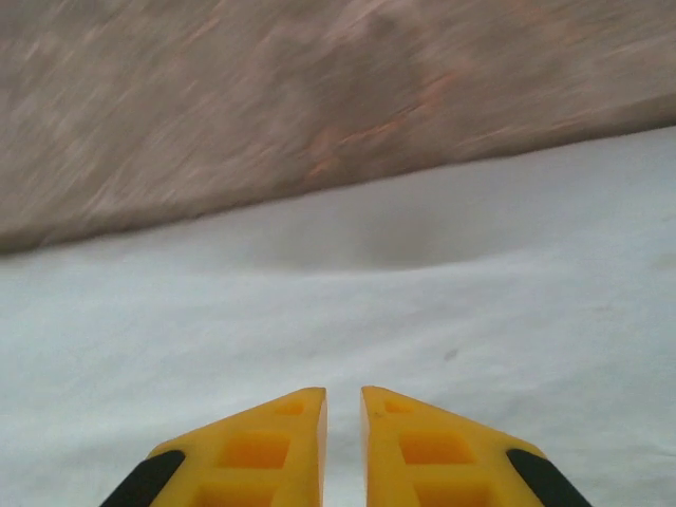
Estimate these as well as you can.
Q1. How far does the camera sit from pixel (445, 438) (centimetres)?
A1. Estimated at 7.0 cm.

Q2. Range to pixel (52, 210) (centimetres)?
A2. Roughly 12.1 cm.

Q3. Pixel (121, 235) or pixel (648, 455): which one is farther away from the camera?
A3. Pixel (648, 455), it's more distant.

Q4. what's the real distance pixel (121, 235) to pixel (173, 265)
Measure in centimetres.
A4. I'd say 1.7 cm.

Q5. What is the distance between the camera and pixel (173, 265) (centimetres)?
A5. Maybe 12.7 cm.

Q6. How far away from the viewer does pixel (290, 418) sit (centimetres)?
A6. Roughly 7.4 cm from the viewpoint.

